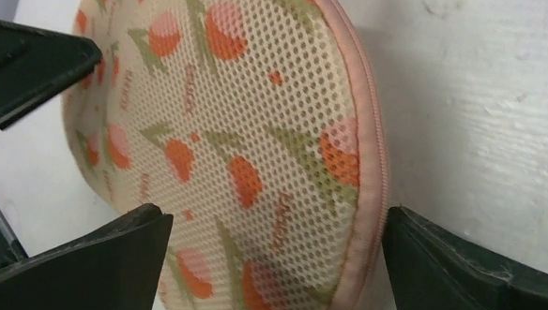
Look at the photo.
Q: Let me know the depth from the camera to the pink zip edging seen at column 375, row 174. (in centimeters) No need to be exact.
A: The pink zip edging seen at column 375, row 174 sits about 13 cm away.
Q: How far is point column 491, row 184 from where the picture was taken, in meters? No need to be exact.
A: Its depth is about 0.15 m.
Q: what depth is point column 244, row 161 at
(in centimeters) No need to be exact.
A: That's 16 cm.
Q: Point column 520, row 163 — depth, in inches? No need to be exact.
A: About 6 in.
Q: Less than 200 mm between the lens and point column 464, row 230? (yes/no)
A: yes
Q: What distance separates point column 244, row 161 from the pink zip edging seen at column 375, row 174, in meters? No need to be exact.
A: roughly 0.05 m
